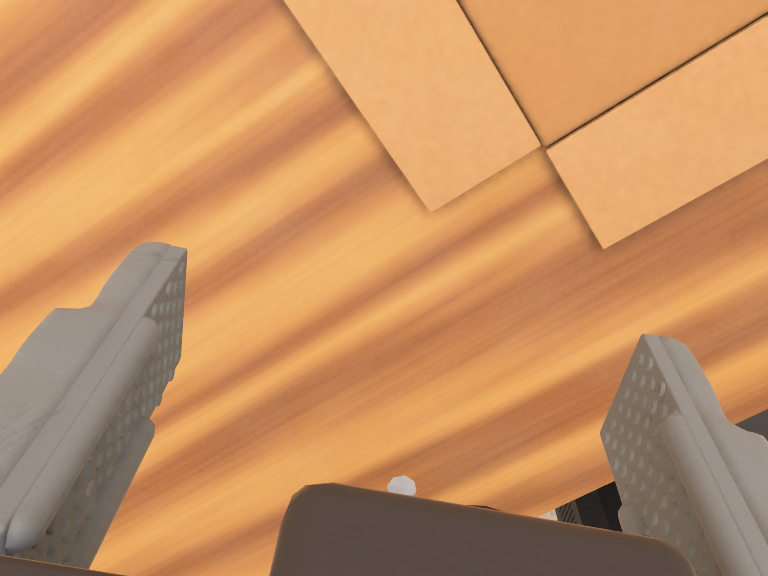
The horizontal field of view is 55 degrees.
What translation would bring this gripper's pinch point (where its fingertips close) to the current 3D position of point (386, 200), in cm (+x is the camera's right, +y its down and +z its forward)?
(-0.3, -5.4, 19.5)

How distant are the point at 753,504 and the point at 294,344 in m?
0.300

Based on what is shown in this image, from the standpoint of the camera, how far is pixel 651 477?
13.6 cm

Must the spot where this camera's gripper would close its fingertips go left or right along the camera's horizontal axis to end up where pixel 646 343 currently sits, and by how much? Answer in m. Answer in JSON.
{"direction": "right", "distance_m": 0.049}

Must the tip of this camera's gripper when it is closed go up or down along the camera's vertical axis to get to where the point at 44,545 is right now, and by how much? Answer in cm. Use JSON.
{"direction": "down", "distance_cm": 2.2}

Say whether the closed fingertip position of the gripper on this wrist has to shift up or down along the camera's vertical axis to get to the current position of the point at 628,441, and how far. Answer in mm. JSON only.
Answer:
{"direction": "down", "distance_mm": 19}

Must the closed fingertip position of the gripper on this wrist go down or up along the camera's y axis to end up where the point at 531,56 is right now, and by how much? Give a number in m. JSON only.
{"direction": "up", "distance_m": 0.113}

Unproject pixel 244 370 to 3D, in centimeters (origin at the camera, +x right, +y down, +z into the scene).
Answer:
(-7.6, 4.5, 40.0)

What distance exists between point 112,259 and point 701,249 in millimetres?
295

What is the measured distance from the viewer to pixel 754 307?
37.9cm

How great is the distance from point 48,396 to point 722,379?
14.92 inches

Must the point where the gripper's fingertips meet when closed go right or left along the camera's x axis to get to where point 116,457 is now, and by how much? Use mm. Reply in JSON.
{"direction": "left", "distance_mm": 50}

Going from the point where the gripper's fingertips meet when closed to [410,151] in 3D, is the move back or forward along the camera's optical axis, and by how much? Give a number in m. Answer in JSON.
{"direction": "forward", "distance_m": 0.177}

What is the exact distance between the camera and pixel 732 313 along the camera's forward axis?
380mm

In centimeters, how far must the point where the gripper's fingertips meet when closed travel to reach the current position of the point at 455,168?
19.5

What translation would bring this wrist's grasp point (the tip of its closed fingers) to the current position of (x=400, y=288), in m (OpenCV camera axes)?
(0.004, -0.012, 0.218)

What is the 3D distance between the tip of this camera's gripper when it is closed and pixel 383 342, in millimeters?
234

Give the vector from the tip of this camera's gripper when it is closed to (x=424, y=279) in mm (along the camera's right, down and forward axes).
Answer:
(16, -17, 215)

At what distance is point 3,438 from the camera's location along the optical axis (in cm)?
9.4

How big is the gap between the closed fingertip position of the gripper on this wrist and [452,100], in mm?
193
